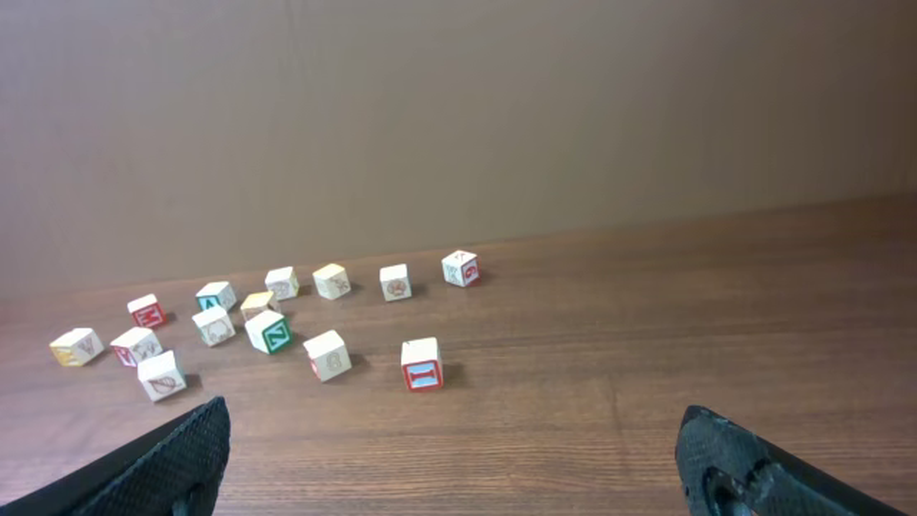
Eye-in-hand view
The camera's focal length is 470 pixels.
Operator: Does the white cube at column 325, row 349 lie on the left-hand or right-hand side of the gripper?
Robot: left
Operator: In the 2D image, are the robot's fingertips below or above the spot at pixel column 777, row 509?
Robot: above
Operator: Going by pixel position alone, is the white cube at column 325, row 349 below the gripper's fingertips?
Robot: no
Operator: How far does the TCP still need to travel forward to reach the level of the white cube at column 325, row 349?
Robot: 26.7 cm
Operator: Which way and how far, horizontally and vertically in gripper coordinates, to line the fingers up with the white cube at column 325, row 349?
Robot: 11.5 cm to the left, 17.3 cm down
